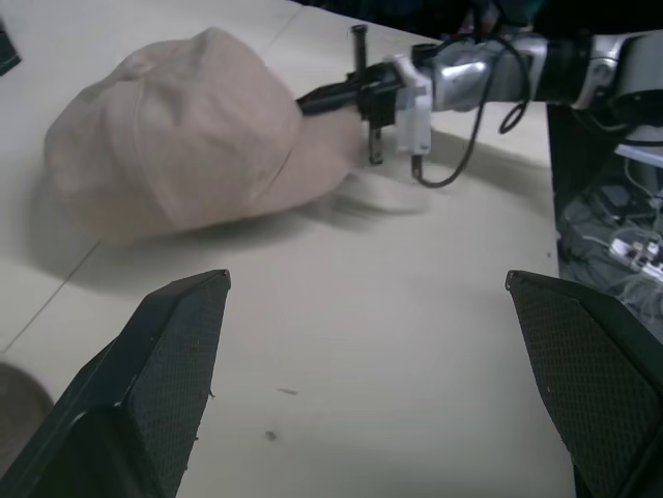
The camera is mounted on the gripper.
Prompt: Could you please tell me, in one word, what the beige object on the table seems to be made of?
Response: Fabric

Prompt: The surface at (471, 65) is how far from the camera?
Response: 36 cm

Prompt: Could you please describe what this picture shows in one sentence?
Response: A robot arm reaches toward the brim of a beige baseball cap on a pale tabletop, with the dark fingers of another gripper in the foreground and a tangle of cables off to the right.

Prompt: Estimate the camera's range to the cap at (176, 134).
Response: 30 cm

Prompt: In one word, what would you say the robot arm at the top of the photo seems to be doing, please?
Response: Grasping

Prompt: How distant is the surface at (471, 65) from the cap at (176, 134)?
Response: 26 cm

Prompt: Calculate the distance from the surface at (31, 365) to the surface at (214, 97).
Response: 23 cm

